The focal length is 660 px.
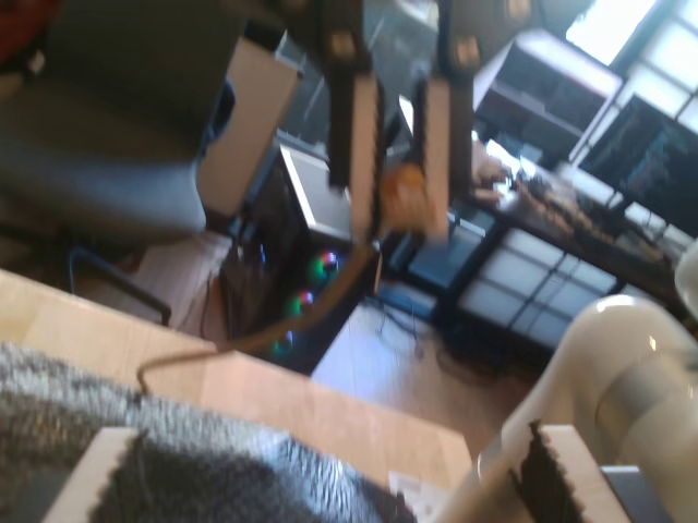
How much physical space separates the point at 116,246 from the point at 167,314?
0.228 metres

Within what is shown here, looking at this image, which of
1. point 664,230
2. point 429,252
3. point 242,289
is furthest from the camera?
point 429,252

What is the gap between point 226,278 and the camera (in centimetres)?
210.3

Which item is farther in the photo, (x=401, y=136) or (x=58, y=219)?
(x=401, y=136)

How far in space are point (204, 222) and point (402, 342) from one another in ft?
3.738

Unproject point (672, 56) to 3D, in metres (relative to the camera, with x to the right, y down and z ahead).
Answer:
(1.058, -0.691, 2.202)

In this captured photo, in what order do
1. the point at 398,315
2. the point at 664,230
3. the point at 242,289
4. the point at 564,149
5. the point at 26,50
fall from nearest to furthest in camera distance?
the point at 26,50, the point at 242,289, the point at 564,149, the point at 664,230, the point at 398,315

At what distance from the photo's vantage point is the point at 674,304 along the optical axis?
6.509 ft

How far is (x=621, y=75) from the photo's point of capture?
2.034 metres

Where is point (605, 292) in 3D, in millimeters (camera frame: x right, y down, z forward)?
(996, 102, 2608)

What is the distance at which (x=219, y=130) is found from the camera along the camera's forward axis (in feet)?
5.878

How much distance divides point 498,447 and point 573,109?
1717mm

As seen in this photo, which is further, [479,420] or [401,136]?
[479,420]

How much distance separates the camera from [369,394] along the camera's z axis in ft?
6.769

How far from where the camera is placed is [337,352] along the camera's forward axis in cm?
215.8

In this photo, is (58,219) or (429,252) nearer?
(58,219)

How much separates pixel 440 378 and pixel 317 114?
1.344 meters

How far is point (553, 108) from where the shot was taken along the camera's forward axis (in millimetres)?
2050

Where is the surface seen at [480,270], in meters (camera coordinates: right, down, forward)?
(0.499, 0.017, 2.550)

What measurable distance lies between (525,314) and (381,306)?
588 mm

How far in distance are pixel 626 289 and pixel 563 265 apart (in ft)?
0.884

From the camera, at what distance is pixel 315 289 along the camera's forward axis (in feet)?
5.734

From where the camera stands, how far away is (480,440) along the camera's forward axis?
2169 mm
